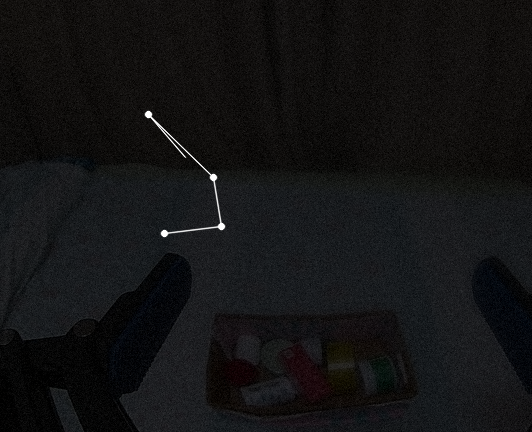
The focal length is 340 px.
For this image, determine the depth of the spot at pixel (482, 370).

50.5 cm

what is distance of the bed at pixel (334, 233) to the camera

84.1 cm

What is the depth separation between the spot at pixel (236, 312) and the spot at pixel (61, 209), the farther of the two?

20.4 cm

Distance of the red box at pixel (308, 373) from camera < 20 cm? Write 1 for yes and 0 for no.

0

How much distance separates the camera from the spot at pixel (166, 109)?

99.7 cm

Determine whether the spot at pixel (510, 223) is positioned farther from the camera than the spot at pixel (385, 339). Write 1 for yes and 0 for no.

1

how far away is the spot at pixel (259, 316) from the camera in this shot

57.1 cm

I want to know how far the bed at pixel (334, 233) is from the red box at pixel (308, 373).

42.2 cm

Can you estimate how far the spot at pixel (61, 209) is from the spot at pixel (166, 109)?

46.5 cm

